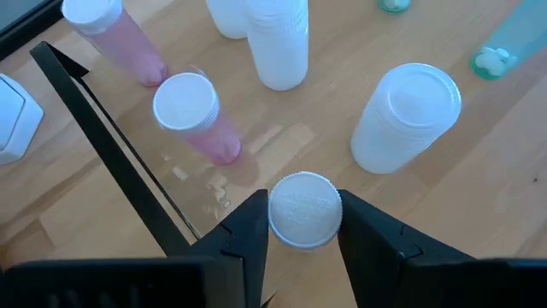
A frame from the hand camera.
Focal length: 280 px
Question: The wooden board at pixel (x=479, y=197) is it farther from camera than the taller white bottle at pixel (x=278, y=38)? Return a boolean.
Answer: True

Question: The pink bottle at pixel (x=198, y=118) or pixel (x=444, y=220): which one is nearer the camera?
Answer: The pink bottle at pixel (x=198, y=118).

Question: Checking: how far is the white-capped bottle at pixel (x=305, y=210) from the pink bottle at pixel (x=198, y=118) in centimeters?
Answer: About 5.5 cm.

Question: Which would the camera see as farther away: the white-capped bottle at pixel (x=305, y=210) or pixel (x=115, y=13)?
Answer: Pixel (x=115, y=13).

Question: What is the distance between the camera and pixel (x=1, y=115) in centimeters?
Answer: About 31.2 cm.

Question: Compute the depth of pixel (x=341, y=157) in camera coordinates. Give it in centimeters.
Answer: About 16.3 cm.

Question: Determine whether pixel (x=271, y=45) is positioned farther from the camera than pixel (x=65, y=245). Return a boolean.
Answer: False

